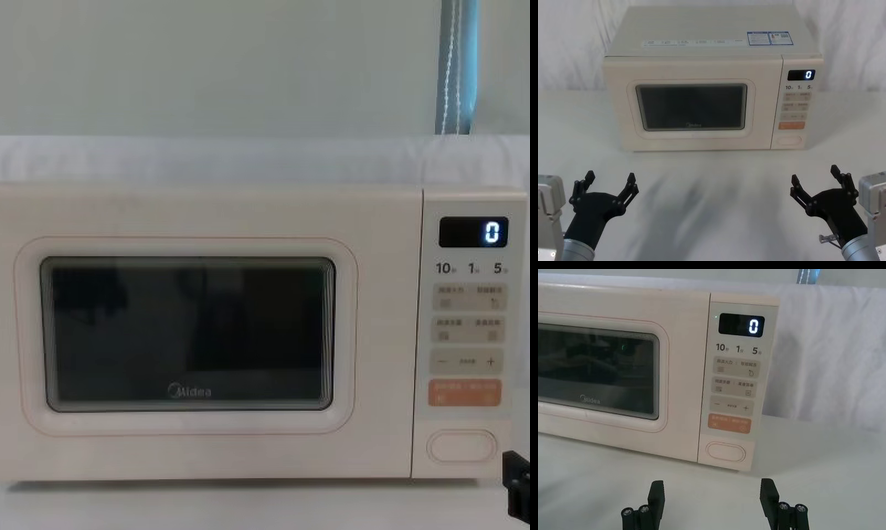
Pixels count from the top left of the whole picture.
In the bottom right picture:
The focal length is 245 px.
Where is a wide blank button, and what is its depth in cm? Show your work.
Position in the image: (726, 451)
Endpoints: (706, 449), (745, 455)
Apparent size = √((745 − 706)² + (455 − 449)²) = 39 px
True size ≈ 5.8 cm
Depth = focal length × true size ÷ apparent size = 245 × 5.8 ÷ 39 = 36.4 cm
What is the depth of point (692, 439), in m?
0.361
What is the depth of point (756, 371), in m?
0.305
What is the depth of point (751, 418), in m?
0.329
